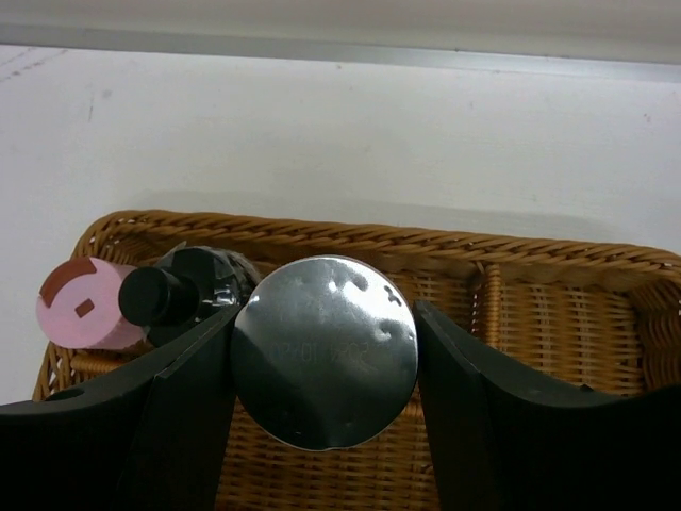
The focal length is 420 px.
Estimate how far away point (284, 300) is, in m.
0.124
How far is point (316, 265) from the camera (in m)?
0.126
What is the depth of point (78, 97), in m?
0.381
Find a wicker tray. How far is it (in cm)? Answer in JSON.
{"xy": [585, 311], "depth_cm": 28.4}
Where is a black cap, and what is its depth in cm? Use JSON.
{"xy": [156, 297], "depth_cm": 16.9}
